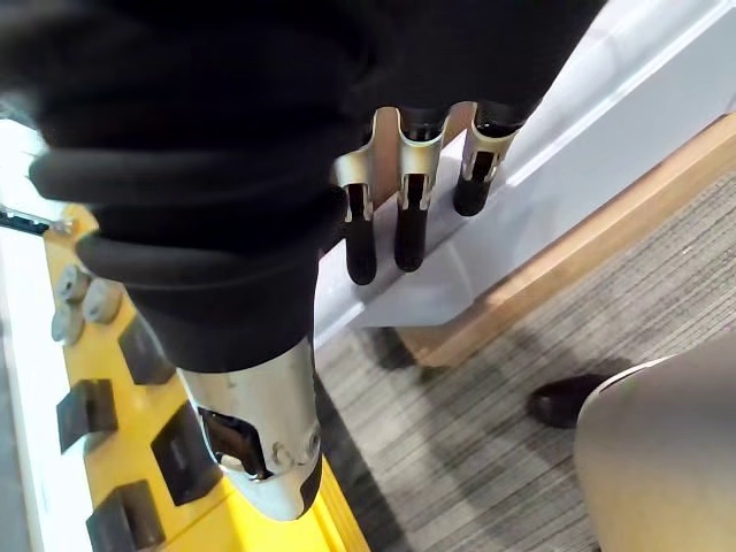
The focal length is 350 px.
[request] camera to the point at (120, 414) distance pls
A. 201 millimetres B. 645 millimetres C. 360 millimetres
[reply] B
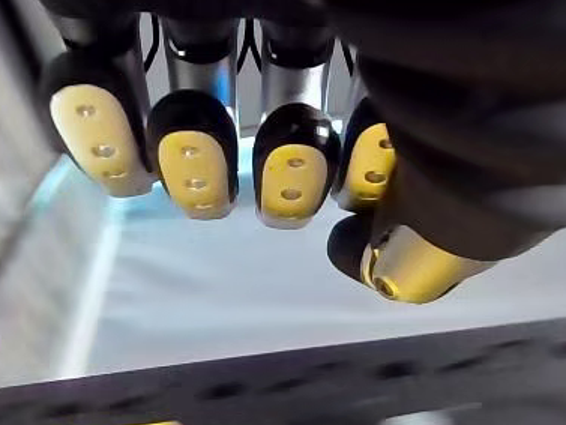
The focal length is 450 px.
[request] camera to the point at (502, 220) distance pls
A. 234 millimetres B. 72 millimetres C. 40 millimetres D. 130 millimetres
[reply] B
